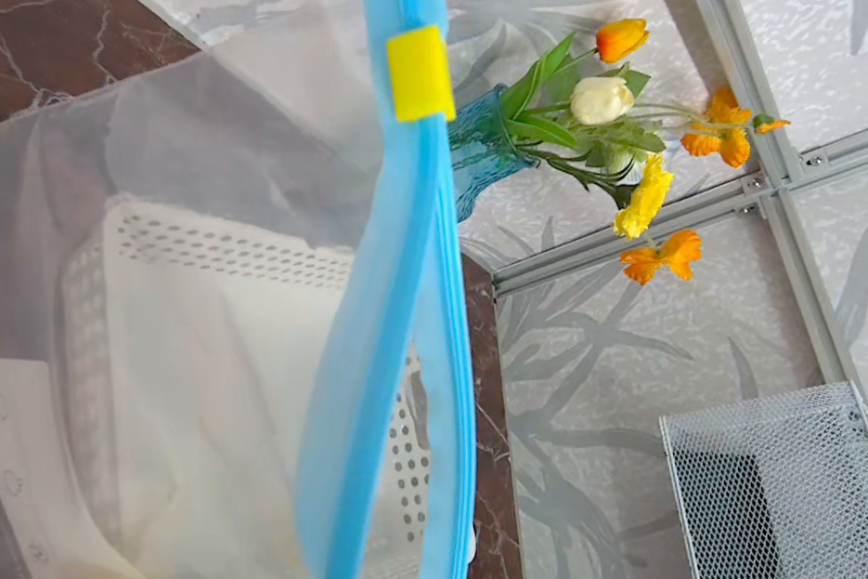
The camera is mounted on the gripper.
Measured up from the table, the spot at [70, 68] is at 0 mm.
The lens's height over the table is 385 mm.
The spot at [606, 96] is 295 mm above the table.
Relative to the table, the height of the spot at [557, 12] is 258 mm.
